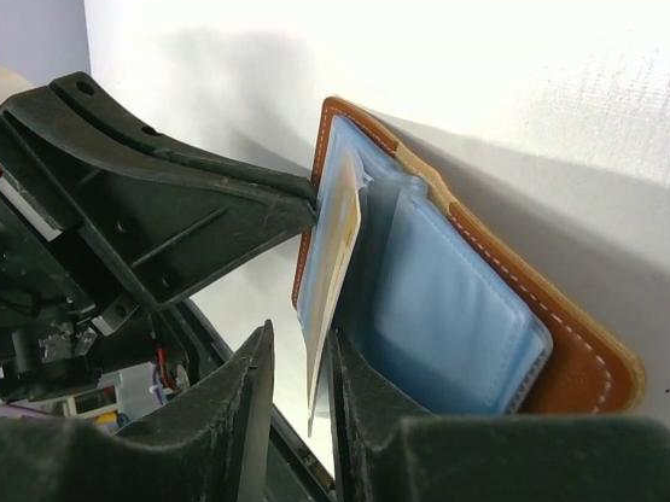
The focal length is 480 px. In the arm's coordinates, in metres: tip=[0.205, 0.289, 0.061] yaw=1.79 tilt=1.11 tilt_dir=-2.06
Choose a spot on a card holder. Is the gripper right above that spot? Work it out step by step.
Card holder: at (590, 374)
Where the gripper would land: (327, 331)
Error right in the image ≈ 0.078 m
Error up in the image ≈ 0.012 m, after correcting for the viewing angle (in raw pixels, the point is below the landing spot)
Image right, in the arm's axes = (cos(yaw), sin(yaw)) = (cos(1.79), sin(1.79)) = (-0.217, 0.976)
Image up, in the arm's axes = (-sin(yaw), cos(yaw)) = (-0.976, -0.217)
Move = error right × image right + error up × image up = 0.078 × (-0.217, 0.976) + 0.012 × (-0.976, -0.217) = (-0.029, 0.074) m
Target = tip + move = (0.205, 0.289) + (-0.029, 0.074) = (0.176, 0.363) m
Distance to move = √((-0.029)² + 0.074²) = 0.079 m
Lined up (within 0.02 m)? 0.079 ≥ 0.02, so no
